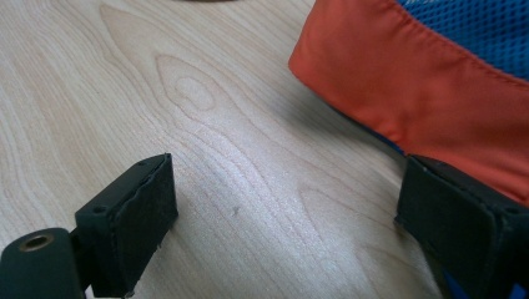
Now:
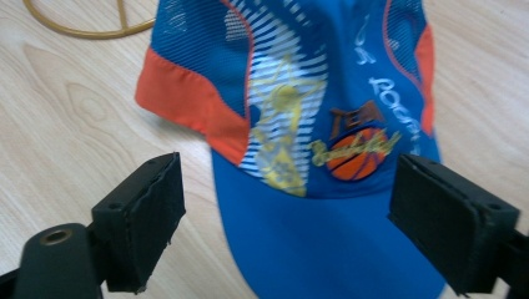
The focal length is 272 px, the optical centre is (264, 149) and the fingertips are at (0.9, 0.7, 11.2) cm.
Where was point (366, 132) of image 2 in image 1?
out of view
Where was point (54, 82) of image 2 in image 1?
[137, 52]
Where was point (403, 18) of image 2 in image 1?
out of view
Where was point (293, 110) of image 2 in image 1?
out of view
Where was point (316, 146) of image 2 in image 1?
out of view
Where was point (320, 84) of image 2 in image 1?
out of view
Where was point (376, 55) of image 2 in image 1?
out of view
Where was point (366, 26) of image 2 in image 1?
out of view
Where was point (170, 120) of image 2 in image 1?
[341, 112]
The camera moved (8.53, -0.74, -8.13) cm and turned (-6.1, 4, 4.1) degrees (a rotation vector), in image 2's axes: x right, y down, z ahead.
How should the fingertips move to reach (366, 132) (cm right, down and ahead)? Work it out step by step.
Match in image 1: out of view, so can't triangulate
Estimated depth ≈ 12.2 cm
Right of the camera = (x − centre x) × depth ÷ focal length = (366 − 264) × 12.2 ÷ 272 = 4.6 cm
Down from the camera = (y − centre y) × depth ÷ focal length = (132 − 149) × 12.2 ÷ 272 = -0.8 cm
Offset = (right, down, depth) − fingertips = (4.6, -0.8, 12.2) − (0.9, 0.7, 11.2) = (3.7, -1.5, 1.0) cm
Between the fingers? maybe
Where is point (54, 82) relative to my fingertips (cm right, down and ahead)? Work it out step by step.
Match in image 1: (137, 52)
Lens distortion: small
With the camera's turn undone = (137, 52) rotated by (6.1, -4, -4.1) degrees = (98, 24)
Shift in y = 24 − 82 = -58 px
Pixels from centre = 24 − 149 = -125 px
Depth = (focal length × move down − pixels from centre × move ahead) ÷ shift = (272 × (-0.74) − (-125) × (-8.13)) ÷ (-58) = (-201.28 − 1016.25) ÷ (-58) = -1217.53 ÷ (-58) = 21.0 cm
Right of the camera ≈ -16.4 cm
Down from the camera ≈ -5.2 cm
Offset = (right, down, depth) − fingertips = (-16.4, -5.2, 21.0) − (0.9, 0.7, 11.2) = (-17.3, -5.9, 9.8) cm
Between the fingers? no
